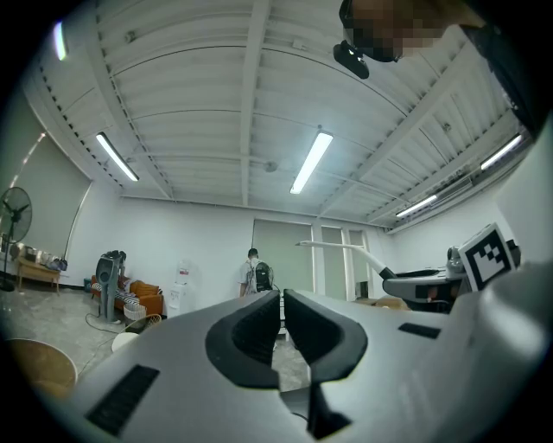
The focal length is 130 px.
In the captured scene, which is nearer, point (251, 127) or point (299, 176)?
point (251, 127)

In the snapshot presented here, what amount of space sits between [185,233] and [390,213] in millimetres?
5533

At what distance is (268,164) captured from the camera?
1571 millimetres

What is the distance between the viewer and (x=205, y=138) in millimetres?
1479

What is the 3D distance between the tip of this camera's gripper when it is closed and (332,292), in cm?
346.9

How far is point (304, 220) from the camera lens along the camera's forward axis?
11.160 ft

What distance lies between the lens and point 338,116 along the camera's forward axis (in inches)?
47.10

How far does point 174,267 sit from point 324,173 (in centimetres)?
336.6

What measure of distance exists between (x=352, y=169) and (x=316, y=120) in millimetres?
1102

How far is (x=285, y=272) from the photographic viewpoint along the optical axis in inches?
112.90

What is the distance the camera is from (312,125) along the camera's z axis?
135.7 centimetres

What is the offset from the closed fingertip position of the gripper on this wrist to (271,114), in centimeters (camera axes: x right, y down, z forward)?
(-9.3, -129.7, 113.9)

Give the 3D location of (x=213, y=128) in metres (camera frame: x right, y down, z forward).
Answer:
(-0.841, -1.213, 1.363)

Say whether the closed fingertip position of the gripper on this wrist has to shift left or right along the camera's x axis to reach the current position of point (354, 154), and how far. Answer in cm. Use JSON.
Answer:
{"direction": "right", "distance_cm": 113.4}

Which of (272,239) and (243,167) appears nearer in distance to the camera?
(243,167)

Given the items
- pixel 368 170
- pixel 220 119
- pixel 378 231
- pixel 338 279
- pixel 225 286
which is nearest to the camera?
pixel 220 119

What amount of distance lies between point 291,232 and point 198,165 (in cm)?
248.6

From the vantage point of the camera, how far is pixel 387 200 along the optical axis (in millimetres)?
2717

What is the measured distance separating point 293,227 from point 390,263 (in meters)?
3.563

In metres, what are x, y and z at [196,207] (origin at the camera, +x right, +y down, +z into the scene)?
(-1.974, -0.367, 2.806)

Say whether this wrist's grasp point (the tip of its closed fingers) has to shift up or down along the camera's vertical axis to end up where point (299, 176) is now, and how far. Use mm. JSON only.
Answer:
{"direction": "up", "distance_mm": 719}

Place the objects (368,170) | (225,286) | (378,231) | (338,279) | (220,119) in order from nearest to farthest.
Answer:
(220,119) → (368,170) → (225,286) → (338,279) → (378,231)

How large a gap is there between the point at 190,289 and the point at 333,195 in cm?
353.5

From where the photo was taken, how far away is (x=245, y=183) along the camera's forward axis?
2161 mm

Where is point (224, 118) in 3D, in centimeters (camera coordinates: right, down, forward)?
(-65.9, -125.7, 125.2)

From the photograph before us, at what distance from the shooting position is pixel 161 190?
2189 millimetres

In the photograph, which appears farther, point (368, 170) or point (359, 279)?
point (359, 279)
